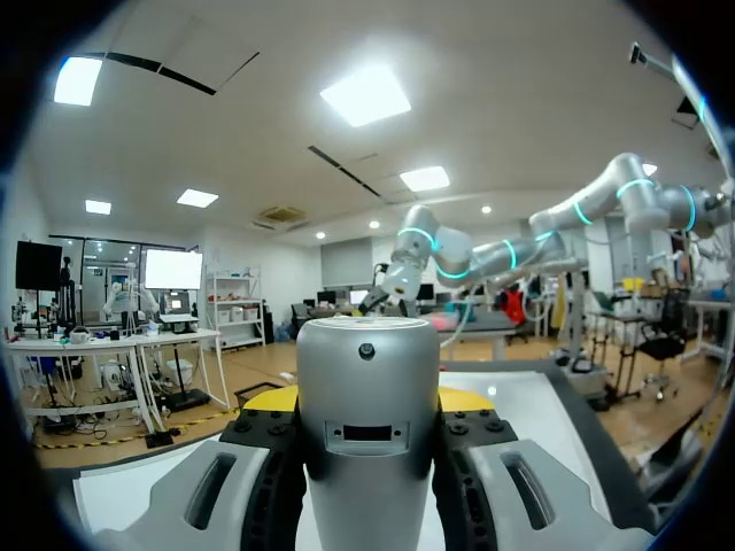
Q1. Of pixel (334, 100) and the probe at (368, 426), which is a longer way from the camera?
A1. Pixel (334, 100).

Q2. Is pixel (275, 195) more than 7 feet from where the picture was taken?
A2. Yes.

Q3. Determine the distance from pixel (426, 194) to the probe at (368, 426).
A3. Approx. 13.5 feet.

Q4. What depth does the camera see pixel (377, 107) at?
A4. Approx. 5.5 feet.

